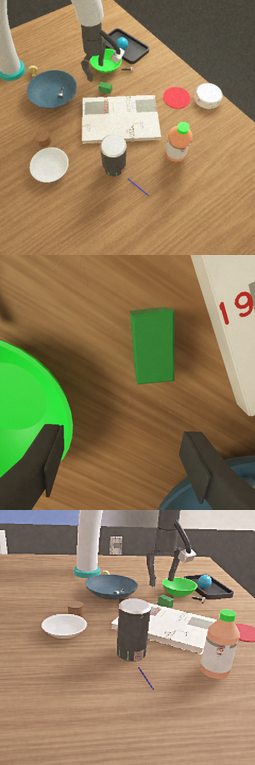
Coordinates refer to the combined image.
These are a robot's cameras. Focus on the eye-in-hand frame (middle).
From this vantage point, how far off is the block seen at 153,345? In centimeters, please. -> Maybe 11.8 centimetres.
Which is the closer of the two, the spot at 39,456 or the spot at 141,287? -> The spot at 39,456 is nearer.
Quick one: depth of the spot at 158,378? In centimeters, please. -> Around 12.6 centimetres.
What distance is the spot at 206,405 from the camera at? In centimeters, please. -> About 16.6 centimetres from the camera.
